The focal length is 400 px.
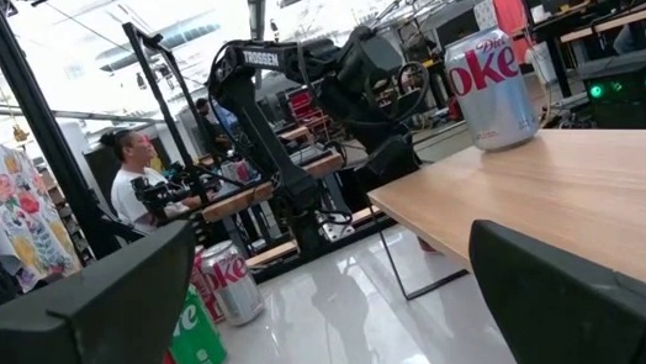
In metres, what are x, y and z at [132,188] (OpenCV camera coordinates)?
(-1.102, 0.035, 2.239)

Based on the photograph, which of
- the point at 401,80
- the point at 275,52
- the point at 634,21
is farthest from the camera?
the point at 634,21

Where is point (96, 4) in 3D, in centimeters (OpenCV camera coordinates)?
(-251.2, -197.3, 420.7)

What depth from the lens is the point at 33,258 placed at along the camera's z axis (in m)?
3.004

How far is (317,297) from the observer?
2.071 feet

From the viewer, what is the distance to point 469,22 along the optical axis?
481.2 cm

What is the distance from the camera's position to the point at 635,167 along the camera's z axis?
0.951 ft

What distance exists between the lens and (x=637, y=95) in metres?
2.987

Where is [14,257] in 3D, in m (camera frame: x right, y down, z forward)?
(-2.301, 0.562, 2.819)

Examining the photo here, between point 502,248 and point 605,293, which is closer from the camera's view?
point 605,293

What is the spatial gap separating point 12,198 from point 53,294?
384.3cm

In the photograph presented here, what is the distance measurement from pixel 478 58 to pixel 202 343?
0.472 m

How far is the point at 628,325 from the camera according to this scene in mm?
67

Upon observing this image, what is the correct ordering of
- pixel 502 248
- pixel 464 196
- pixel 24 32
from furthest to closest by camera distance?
pixel 24 32 > pixel 464 196 > pixel 502 248

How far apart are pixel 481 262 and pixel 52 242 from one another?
12.947 feet

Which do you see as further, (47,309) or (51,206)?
(51,206)

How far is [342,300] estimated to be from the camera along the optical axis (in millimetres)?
593

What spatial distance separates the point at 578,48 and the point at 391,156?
13.078 ft

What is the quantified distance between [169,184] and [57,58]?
3274mm

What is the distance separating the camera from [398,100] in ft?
1.888

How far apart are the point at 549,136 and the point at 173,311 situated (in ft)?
1.431

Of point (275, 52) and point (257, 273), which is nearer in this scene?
point (275, 52)

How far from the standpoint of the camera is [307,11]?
502.9cm
